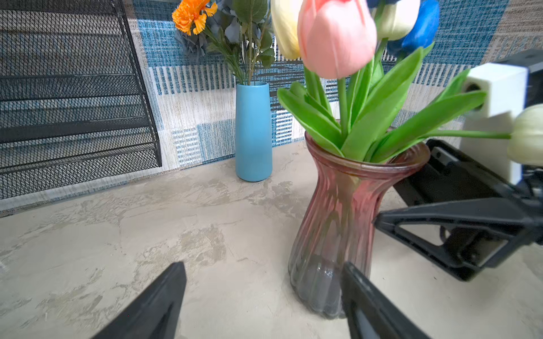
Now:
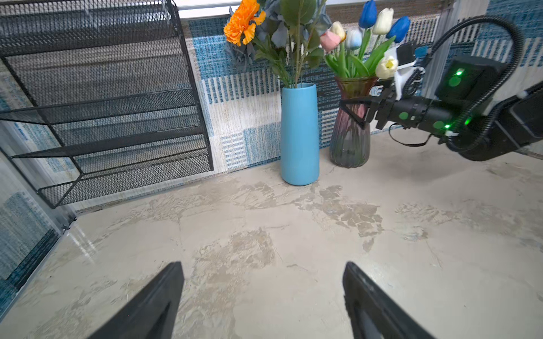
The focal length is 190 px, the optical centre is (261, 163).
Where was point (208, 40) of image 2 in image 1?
[156, 24]
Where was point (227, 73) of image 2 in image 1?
[179, 64]
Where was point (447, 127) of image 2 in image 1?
hidden
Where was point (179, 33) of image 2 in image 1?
[117, 10]
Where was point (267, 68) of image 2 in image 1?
[222, 63]
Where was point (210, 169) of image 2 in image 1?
[158, 165]
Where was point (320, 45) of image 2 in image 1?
[271, 46]
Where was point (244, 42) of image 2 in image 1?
[195, 32]
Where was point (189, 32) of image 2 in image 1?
[133, 13]
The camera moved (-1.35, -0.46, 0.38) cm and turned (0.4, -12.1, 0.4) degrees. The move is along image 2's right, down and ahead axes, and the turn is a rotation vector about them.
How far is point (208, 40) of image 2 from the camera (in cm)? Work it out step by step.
Same point in image 1: (156, 24)
Lens distortion: small, but non-square pixels can throw off triangulation
Depth by eye: about 45.8 cm
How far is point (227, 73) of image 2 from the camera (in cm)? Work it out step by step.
Same point in image 1: (179, 64)
Lens distortion: small, but non-square pixels can throw off triangulation
Depth by eye: about 50.2 cm
